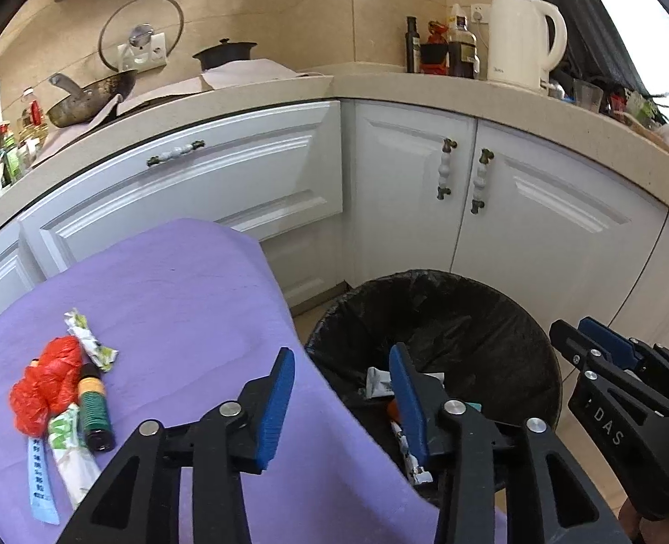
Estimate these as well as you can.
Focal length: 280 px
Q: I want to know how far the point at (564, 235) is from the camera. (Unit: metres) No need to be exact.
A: 0.32 m.
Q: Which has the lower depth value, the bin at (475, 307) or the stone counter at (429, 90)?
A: It's the bin.
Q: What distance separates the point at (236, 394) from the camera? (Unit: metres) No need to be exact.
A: Approximately 0.15 m.
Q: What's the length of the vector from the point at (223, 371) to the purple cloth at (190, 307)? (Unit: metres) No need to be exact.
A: roughly 0.08 m
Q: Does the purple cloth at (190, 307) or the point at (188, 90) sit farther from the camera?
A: The point at (188, 90), by depth.
